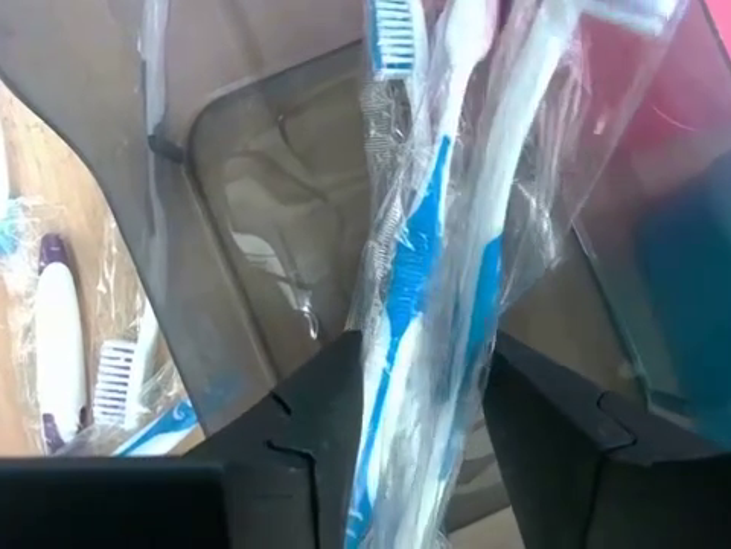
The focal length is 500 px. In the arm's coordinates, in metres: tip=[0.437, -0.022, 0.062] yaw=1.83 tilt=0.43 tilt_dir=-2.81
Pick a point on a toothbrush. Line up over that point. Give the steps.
Toothbrush: at (60, 360)
Going straight down, the gripper lands at: (432, 354)
Gap right in the picture ≈ -0.122 m
Gap up in the picture ≈ -0.009 m
Picture right, in the arm's axes = (cos(yaw), sin(yaw)) = (cos(1.83), sin(1.83)) = (-0.256, 0.967)
Picture up, in the arm's axes = (-sin(yaw), cos(yaw)) = (-0.967, -0.256)
Move = gap right × picture right + gap up × picture up = -0.122 × (-0.256, 0.967) + (-0.009) × (-0.967, -0.256) = (0.040, -0.116) m
New position = tip + move = (0.437, -0.022) + (0.040, -0.116) = (0.477, -0.138) m
Length of the move = √(0.040² + (-0.116)²) = 0.123 m
Already lined up (within 0.02 m)? 0.123 ≥ 0.02, so no
